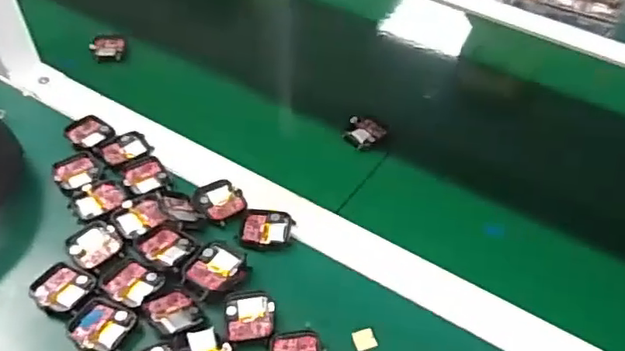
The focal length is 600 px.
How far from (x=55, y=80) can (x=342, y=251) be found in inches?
14.83

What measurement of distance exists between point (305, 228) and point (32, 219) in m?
0.246

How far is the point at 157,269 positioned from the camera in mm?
477

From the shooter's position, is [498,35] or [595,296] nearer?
[595,296]

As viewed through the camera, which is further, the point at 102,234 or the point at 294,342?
the point at 102,234

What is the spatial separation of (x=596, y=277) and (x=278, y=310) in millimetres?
305

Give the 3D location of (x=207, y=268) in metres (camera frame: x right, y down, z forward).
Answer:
(-0.082, 0.073, 0.476)

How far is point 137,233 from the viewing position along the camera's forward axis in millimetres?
511

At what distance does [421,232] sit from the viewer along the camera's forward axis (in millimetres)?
643

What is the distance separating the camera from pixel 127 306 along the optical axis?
460 mm

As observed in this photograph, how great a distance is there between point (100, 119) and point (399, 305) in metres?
0.351

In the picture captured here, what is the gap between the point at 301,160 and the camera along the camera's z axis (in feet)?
2.162

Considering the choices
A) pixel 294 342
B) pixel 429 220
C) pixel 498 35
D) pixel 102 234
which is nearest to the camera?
pixel 294 342

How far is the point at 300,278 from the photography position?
48.4 centimetres

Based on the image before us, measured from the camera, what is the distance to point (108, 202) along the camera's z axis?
0.537 m

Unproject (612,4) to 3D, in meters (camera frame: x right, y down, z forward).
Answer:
(0.401, -0.229, 0.780)

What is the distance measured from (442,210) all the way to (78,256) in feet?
1.175

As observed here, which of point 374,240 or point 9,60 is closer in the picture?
point 374,240

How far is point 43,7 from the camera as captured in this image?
0.761 meters

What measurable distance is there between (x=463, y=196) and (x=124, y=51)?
419mm

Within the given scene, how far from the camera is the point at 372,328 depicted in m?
0.453

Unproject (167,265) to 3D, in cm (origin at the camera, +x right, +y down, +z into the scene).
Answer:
(-11.3, 7.1, 47.6)

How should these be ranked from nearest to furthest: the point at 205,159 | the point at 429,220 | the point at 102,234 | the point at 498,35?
the point at 102,234, the point at 205,159, the point at 429,220, the point at 498,35
